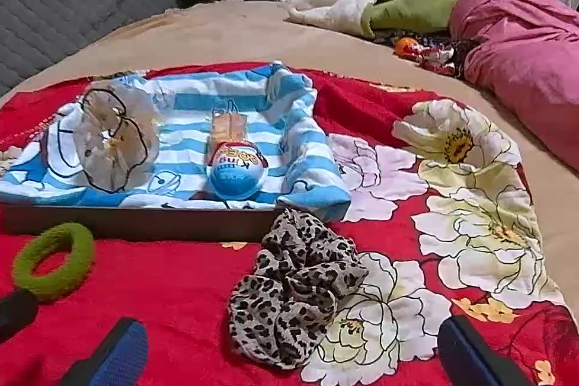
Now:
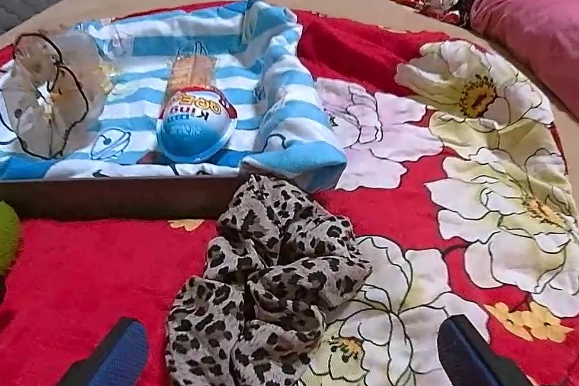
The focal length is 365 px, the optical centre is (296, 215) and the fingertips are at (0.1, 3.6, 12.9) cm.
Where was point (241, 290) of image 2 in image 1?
[281, 282]
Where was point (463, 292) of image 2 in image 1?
[435, 290]
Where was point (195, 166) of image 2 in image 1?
[241, 202]
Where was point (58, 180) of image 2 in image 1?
[131, 209]
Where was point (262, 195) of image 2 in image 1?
[293, 222]
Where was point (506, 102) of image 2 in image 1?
[481, 149]
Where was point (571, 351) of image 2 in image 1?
[515, 327]
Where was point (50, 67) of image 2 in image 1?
[113, 117]
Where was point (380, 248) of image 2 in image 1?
[375, 260]
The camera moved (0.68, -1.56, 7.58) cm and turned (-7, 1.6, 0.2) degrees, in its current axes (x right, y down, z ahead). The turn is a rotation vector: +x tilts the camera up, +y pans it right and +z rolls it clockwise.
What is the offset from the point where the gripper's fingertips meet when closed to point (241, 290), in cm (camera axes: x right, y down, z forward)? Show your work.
Match in image 1: (281, 282)
Lens distortion: small
Without the rotation = (281, 282) rotated by (7, -1.6, -0.2) degrees = (271, 237)
Shift in y = 237 - 290 = -53 px
Pixels from centre = 237 - 215 = 22 px
Depth = (focal length * move down - pixels from centre * move ahead) / shift = (365 * (-1.56) - 22 * 7.58) / (-53) = (-569.4 - 166.76) / (-53) = -736.16 / (-53) = 13.9 cm
Right of the camera = (x - centre x) * depth / focal length = (241 - 296) * 13.9 / 365 = -2.1 cm
Down from the camera = (y - centre y) * depth / focal length = (290 - 215) * 13.9 / 365 = 2.9 cm
Offset = (right, down, depth) - fingertips = (-2.1, 2.9, 13.9) - (0.1, 3.6, 12.9) = (-2.2, -0.7, 1.0) cm
If I closed now, would that point be between the fingertips? maybe
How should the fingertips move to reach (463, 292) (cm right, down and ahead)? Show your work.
Match in image 1: (435, 290)
Lens distortion: large, but it has little effect on this depth
Without the rotation = (435, 290) rotated by (7, -1.6, -0.2) degrees = (421, 243)
Shift in y = 243 - 292 = -49 px
Pixels from centre = 243 - 215 = 28 px
Depth = (focal length * move down - pixels from centre * move ahead) / shift = (365 * (-1.56) - 28 * 7.58) / (-49) = (-569.4 - 212.24) / (-49) = -781.64 / (-49) = 16.0 cm
Right of the camera ≈ 8.1 cm
Down from the camera ≈ 3.7 cm
Offset = (right, down, depth) - fingertips = (8.1, 3.7, 16.0) - (0.1, 3.6, 12.9) = (8.0, 0.1, 3.1) cm
If I closed now, would that point be between the fingertips? no
